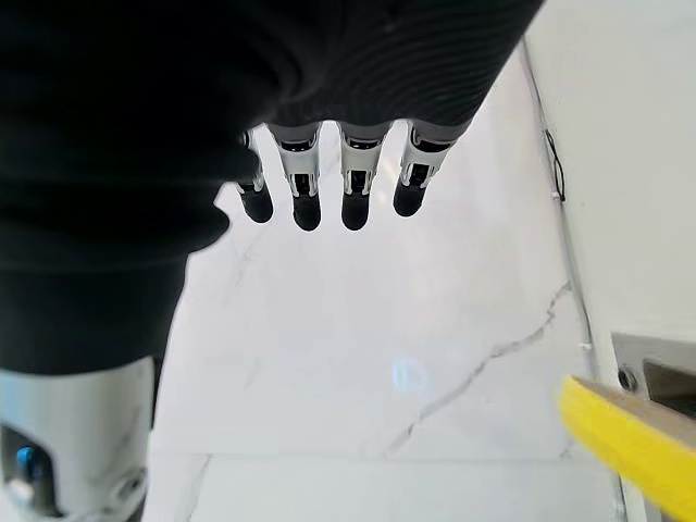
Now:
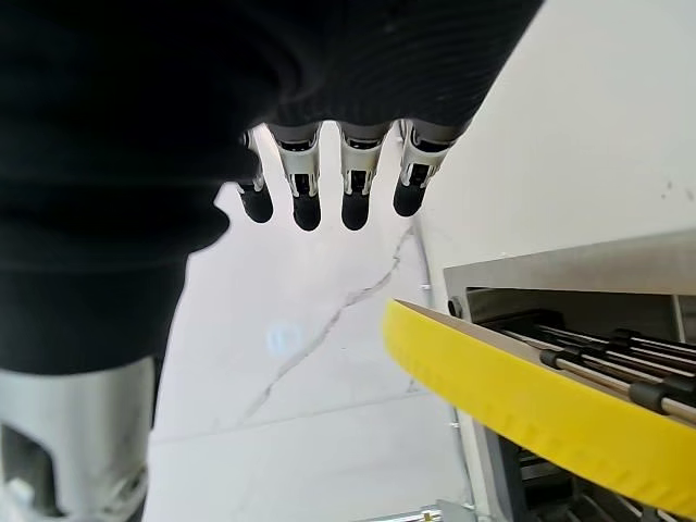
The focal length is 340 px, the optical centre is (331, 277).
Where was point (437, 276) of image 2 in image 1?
[601, 337]
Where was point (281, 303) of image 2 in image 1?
[425, 348]
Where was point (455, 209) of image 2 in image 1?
[621, 274]
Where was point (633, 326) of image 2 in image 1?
out of view
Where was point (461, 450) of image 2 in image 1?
out of view
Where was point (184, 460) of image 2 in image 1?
[332, 478]
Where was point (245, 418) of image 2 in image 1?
[387, 451]
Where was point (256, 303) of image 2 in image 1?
[402, 346]
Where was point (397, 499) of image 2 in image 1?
out of view
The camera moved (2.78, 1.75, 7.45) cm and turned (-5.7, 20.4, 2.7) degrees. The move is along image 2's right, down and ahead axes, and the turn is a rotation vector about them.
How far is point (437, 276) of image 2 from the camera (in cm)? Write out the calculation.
In image 1: (601, 337)
Lens distortion: small
With the camera's turn undone = (601, 337) rotated by (5.7, -20.4, -2.7) degrees = (442, 287)
Disparity in y = 287 - 276 = 11 px
Pixels from centre = 287 - 277 = 10 px
Depth = (focal length · move down - pixels from centre · move ahead) / disparity = (340 · 1.75 - 10 · 7.45) / 11 = (595 - 74.5) / 11 = 520.5 / 11 = 47.3 cm
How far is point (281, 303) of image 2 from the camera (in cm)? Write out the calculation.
In image 1: (425, 348)
Lens distortion: small
With the camera's turn undone = (425, 348) rotated by (5.7, -20.4, -2.7) degrees = (303, 310)
Disparity in x = 303 - 281 = 22 px
Pixels from centre = 303 - 331 = -28 px
Depth = (focal length · move right - pixels from centre · move ahead) / disparity = (340 · 2.78 - (-28) · 7.45) / 22 = (945.2 - (-208.6)) / 22 = 1153.8 / 22 = 52.4 cm
